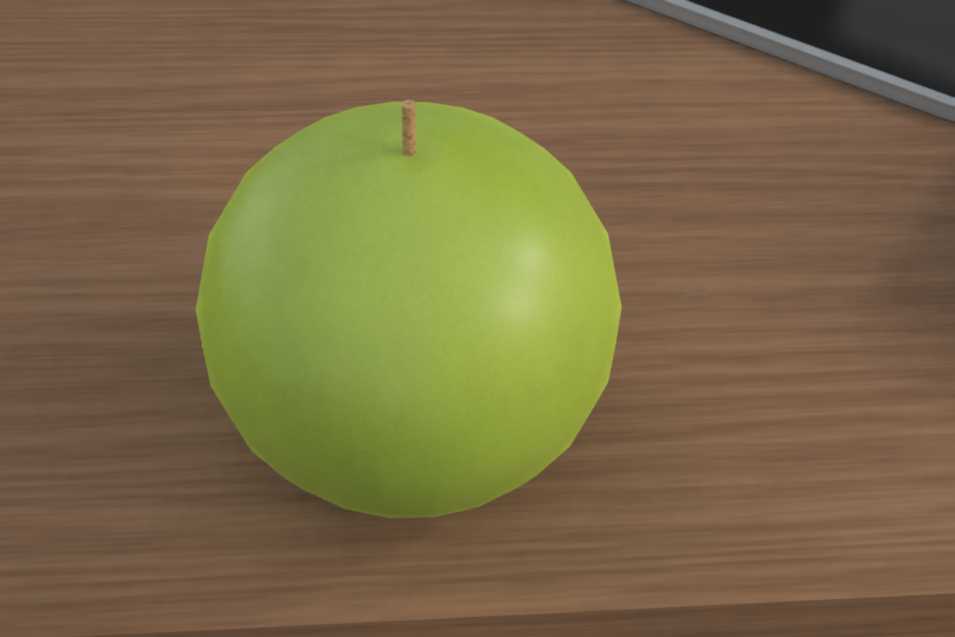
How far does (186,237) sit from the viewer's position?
314mm

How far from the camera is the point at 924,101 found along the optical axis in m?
0.363

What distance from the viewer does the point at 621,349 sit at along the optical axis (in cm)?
29.0

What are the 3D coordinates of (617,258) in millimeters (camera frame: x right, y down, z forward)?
(36, -16, 314)

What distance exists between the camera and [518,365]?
20.7cm

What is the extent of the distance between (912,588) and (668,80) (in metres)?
0.186

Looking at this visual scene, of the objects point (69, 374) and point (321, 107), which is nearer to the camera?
point (69, 374)

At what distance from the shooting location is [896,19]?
39.0cm

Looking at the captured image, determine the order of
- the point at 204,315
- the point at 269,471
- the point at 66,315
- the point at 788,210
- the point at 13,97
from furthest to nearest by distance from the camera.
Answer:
1. the point at 13,97
2. the point at 788,210
3. the point at 66,315
4. the point at 269,471
5. the point at 204,315

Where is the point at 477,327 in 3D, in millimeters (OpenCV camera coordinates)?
(0, 1, 203)

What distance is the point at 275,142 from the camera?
0.345 metres

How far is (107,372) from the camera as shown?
0.279 metres

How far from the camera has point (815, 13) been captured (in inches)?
15.42

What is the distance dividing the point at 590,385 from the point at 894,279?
126 millimetres

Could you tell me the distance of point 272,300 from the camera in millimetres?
207

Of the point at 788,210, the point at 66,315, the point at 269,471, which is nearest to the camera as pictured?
the point at 269,471

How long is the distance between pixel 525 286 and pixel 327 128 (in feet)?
0.165

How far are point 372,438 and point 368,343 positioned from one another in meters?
0.018

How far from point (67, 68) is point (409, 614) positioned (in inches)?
8.64

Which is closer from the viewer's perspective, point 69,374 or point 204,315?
point 204,315

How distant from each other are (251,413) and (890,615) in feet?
0.451

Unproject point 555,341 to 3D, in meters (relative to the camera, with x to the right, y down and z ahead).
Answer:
(0.014, 0.004, 0.211)

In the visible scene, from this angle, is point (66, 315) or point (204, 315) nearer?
point (204, 315)
